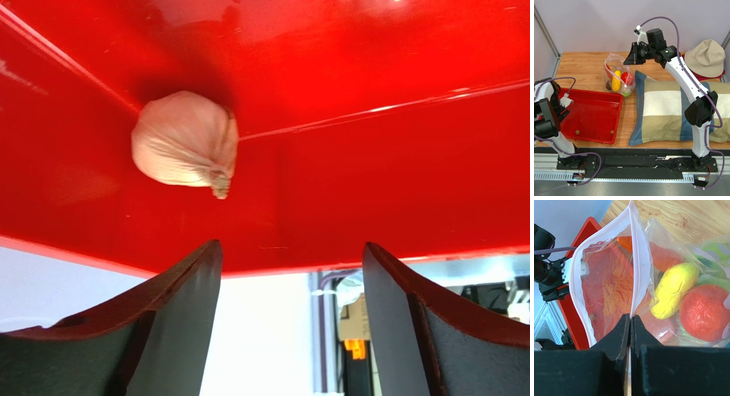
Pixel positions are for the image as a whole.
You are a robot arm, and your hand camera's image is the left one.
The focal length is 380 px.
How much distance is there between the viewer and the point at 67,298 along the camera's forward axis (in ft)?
0.81

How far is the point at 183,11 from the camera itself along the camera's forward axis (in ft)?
0.44

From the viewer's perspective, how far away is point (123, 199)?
17.3cm

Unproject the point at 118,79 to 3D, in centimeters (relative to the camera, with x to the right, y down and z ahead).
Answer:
(-6.3, -5.1, 16.7)

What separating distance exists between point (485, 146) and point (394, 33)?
0.213 feet

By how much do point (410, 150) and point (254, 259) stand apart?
3.58 inches

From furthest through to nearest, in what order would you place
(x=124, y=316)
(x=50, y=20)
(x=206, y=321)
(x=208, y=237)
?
(x=208, y=237), (x=50, y=20), (x=206, y=321), (x=124, y=316)

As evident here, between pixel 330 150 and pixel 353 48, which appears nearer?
pixel 353 48

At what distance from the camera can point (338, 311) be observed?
54.9 centimetres

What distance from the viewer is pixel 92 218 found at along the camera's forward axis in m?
0.16

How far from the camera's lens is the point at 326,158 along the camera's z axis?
7.33 inches

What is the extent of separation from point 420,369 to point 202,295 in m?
0.06

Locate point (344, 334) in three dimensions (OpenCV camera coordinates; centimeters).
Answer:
(11.5, 19.8, 53.3)

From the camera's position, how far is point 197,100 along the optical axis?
0.15 meters

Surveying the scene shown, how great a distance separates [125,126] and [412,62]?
0.13m

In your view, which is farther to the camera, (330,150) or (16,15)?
(330,150)

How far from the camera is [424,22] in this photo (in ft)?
0.43

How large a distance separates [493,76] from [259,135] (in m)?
0.12

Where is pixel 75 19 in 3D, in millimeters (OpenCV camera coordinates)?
(-67, -64, 139)

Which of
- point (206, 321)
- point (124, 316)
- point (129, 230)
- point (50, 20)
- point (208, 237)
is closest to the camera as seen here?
point (124, 316)

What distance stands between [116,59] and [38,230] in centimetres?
7.3

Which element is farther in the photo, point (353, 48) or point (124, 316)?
point (353, 48)

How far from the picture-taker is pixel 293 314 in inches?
19.91
